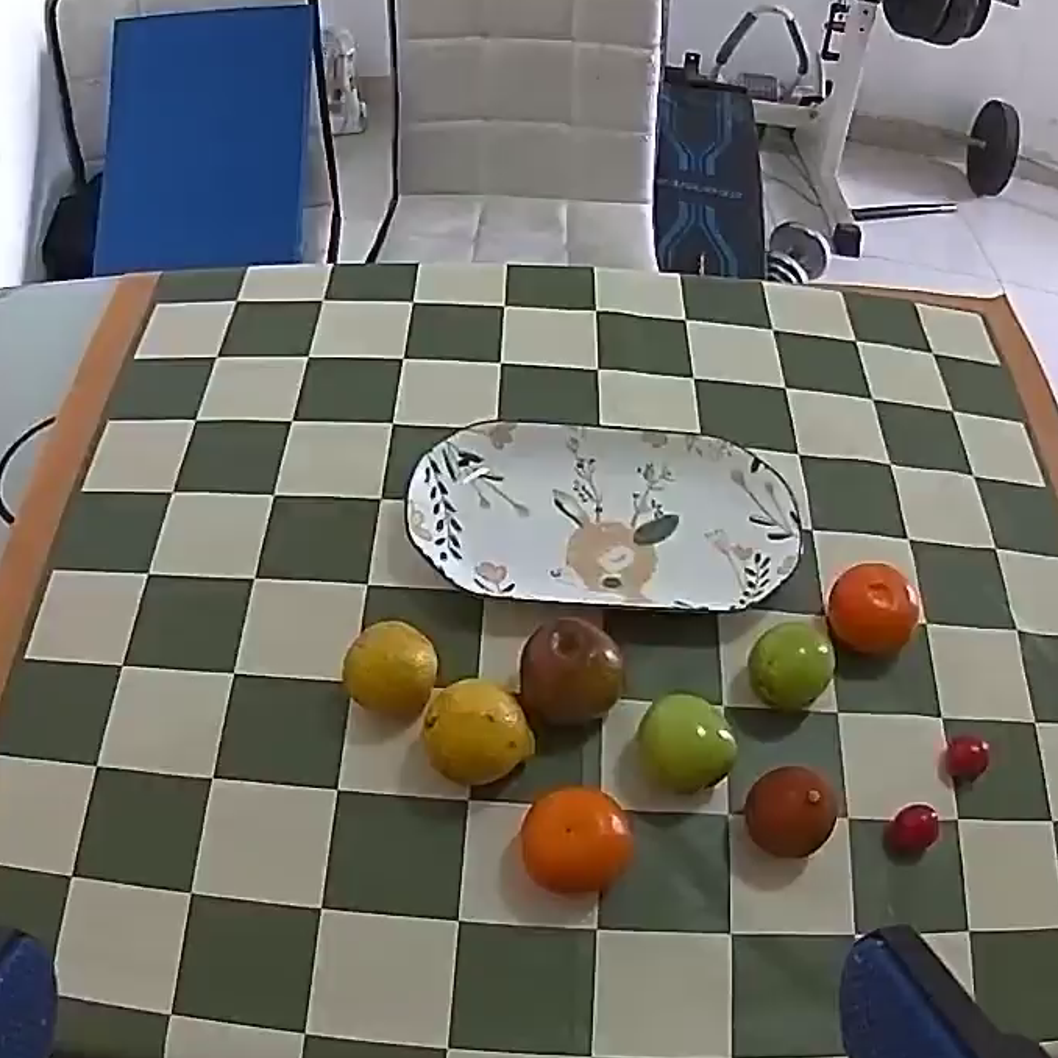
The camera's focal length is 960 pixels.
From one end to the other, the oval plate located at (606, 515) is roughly 27.9 centimetres.
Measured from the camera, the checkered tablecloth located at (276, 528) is 66.7 centimetres away.
